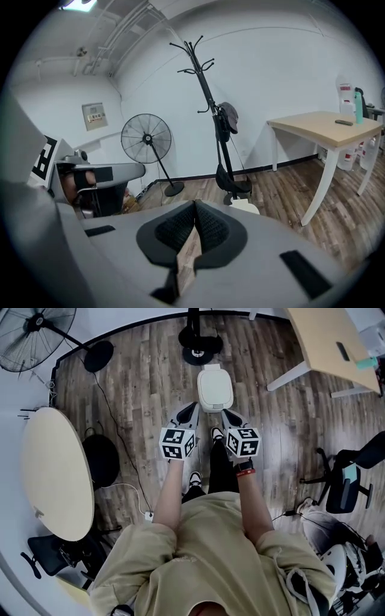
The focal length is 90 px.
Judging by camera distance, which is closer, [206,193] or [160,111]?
[206,193]

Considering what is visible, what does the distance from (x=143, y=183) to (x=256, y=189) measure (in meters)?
2.25

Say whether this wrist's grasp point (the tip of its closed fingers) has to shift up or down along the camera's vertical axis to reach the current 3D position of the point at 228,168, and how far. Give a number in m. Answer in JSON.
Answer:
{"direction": "down", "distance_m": 0.079}

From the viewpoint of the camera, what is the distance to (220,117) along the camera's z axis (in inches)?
28.95

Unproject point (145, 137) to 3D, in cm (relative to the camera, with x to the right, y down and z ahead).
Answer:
(-78.3, -27.1, 134.6)

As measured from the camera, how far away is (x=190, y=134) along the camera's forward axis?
1494 millimetres

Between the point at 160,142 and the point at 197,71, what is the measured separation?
1.16m

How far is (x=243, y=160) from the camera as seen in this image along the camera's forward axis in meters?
1.33

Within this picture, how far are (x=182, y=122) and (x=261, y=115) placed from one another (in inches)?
46.67

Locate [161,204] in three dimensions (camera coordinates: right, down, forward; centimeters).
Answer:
(-55.8, 85.1, 139.8)

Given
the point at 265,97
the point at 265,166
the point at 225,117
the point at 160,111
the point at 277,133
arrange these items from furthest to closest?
1. the point at 160,111
2. the point at 265,166
3. the point at 277,133
4. the point at 265,97
5. the point at 225,117

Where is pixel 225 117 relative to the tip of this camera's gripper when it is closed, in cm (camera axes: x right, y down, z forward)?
(26.8, -36.8, 60.8)

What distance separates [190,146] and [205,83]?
1049mm

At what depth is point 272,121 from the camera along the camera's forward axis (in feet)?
2.80

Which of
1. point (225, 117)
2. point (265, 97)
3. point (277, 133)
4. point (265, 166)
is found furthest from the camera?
point (265, 166)

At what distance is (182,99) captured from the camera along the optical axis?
129.7 centimetres

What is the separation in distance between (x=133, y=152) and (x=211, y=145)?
1.24 metres

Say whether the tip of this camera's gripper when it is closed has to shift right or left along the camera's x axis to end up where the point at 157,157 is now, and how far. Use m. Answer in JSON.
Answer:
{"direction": "left", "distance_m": 0.614}

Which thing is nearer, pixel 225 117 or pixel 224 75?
pixel 225 117

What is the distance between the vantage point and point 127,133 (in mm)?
1208

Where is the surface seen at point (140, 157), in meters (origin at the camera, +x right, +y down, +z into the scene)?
(-0.852, 0.037, 1.343)

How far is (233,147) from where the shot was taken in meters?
1.32

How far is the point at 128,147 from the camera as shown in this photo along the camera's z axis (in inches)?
48.32

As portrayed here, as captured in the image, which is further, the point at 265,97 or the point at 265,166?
the point at 265,166

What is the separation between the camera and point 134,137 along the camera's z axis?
50.81 inches

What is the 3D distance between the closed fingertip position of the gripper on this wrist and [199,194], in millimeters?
1384

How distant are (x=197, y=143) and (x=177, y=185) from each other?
943 millimetres
